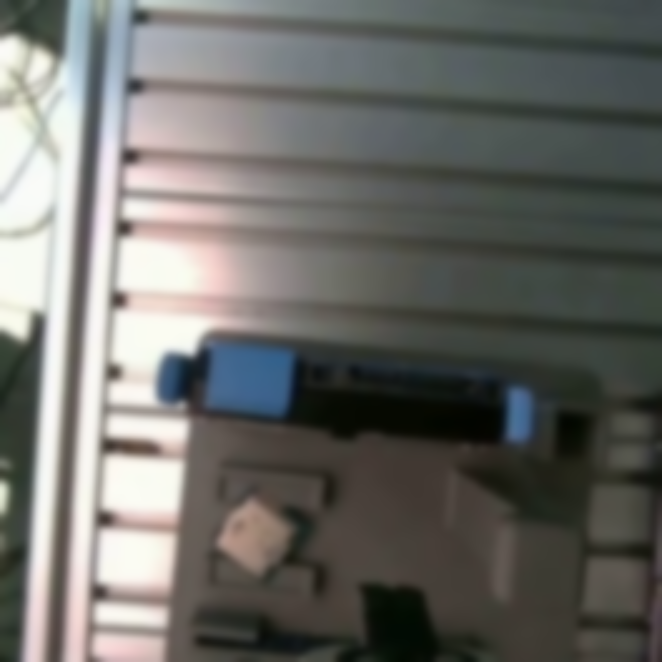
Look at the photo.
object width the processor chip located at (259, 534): 36 millimetres.
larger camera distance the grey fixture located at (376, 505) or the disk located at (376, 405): The grey fixture.
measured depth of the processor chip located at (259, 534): 349 millimetres.
